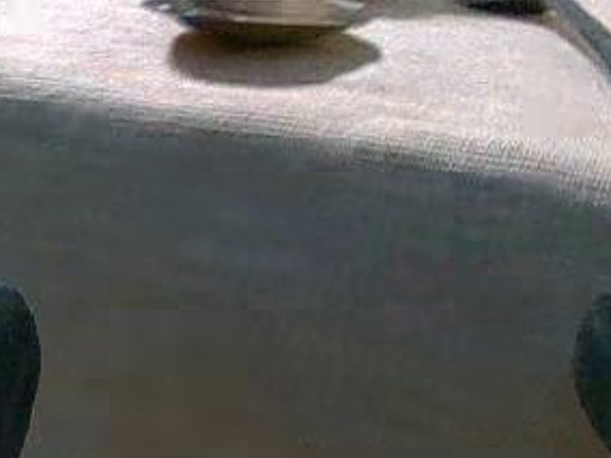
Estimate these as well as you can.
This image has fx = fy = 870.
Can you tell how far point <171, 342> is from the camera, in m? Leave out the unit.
0.130
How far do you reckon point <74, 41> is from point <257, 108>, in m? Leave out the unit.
0.050
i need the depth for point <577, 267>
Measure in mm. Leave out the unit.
110
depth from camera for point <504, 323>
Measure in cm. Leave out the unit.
11.5
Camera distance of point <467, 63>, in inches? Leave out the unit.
6.5
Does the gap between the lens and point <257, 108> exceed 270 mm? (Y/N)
N
